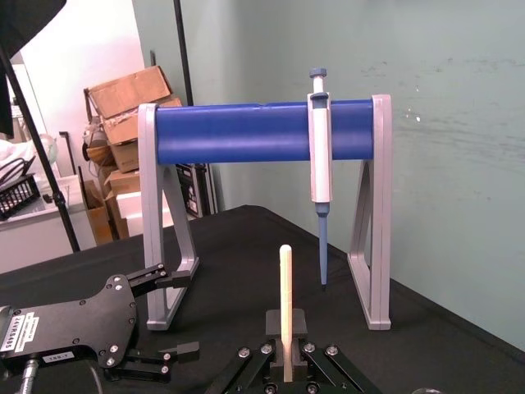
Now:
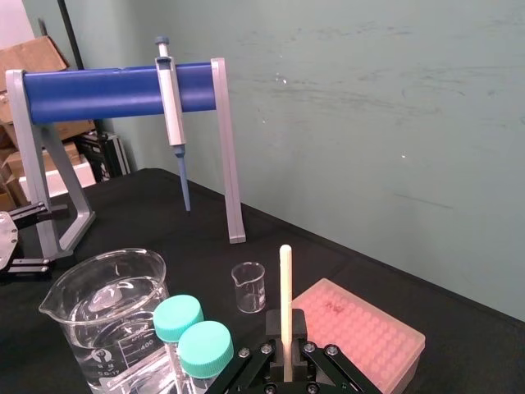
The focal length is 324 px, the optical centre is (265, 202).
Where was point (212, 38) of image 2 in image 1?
[329, 68]
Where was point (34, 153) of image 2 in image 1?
[155, 200]
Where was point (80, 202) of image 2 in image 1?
[186, 246]
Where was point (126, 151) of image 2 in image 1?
[214, 177]
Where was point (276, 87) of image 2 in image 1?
[405, 125]
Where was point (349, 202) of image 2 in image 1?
[496, 272]
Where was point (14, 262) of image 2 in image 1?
[130, 354]
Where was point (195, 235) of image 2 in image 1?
[319, 307]
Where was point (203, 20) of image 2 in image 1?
[319, 50]
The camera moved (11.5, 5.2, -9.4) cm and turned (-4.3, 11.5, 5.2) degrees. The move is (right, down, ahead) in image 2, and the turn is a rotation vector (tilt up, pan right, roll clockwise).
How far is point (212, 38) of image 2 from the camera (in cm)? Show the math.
In image 1: (329, 68)
Lens distortion: small
With the camera's turn undone = (329, 68) rotated by (4.3, -11.5, -5.2) degrees = (251, 38)
Shift in x = 251 - 212 = 39 px
Pixels from centre = 251 - 265 = -14 px
Depth = (focal length * move right - pixels from centre * move ahead) / shift = (324 * 11.5 - (-14) * (-9.4)) / 39 = (3726 - 131.6) / 39 = 3594.4 / 39 = 92.2 cm
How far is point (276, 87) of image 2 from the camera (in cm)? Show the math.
In image 1: (405, 125)
Lens distortion: small
With the camera's turn undone = (405, 125) rotated by (4.3, -11.5, -5.2) degrees = (327, 95)
Shift in x = 327 - 276 = 51 px
Pixels from centre = 327 - 265 = 62 px
Depth = (focal length * move right - pixels from centre * move ahead) / shift = (324 * 11.5 - 62 * (-9.4)) / 51 = (3726 - (-582.8)) / 51 = 4308.8 / 51 = 84.5 cm
